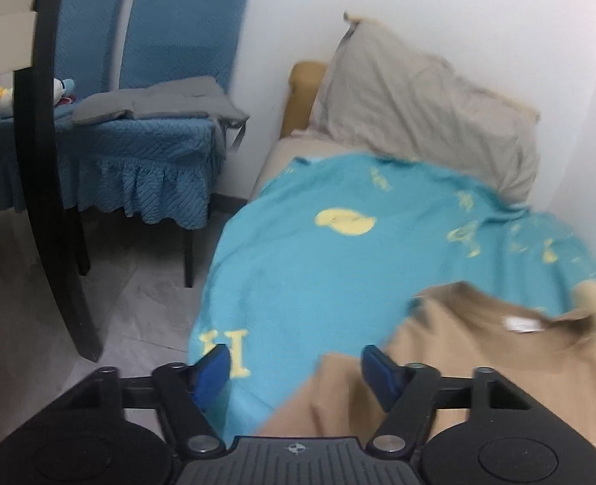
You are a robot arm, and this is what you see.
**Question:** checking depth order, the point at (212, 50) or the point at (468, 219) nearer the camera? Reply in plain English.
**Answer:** Looks like the point at (468, 219).

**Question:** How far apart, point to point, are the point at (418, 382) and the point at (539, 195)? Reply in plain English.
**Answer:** 1366 mm or so.

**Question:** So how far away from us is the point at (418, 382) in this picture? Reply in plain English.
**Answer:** Estimated at 84 mm.

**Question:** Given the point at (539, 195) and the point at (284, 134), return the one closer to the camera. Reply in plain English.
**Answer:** The point at (284, 134), I think.

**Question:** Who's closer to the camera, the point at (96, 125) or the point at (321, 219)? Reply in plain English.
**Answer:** The point at (321, 219) is nearer.

